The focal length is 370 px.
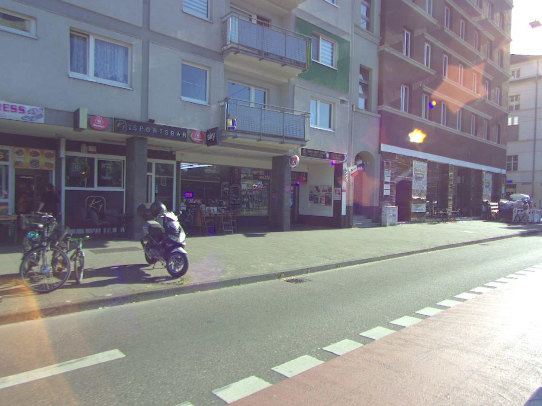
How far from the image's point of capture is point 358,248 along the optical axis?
1125 centimetres

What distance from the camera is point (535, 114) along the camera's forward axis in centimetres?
4261

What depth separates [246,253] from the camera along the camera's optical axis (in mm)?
9473

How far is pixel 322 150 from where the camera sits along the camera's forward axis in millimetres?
16465

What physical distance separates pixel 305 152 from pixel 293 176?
3538 mm

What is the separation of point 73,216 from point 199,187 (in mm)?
8042

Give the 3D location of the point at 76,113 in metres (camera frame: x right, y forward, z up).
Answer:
(-5.27, 9.77, 2.33)

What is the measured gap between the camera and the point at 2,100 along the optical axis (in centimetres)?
872

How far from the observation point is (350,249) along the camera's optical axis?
36.2 feet

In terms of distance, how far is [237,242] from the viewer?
11223 millimetres

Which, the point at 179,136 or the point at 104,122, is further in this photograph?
the point at 179,136

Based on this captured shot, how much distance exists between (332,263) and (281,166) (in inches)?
286

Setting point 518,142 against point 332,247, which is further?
point 518,142

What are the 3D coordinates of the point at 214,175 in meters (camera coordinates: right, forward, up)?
(-2.85, 18.50, 1.31)

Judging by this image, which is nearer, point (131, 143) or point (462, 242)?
point (131, 143)

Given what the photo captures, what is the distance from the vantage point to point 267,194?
18150 mm

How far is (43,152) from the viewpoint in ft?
38.1

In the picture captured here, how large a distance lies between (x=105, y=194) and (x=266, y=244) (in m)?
6.20

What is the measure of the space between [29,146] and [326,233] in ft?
35.4

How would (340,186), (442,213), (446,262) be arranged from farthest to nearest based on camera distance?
1. (442,213)
2. (340,186)
3. (446,262)

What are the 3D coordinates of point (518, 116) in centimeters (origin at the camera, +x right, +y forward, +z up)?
(2846, 4381, 956)

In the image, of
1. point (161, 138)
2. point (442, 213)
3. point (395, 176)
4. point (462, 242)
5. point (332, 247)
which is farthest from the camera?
point (442, 213)

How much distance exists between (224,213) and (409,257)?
6.41 meters
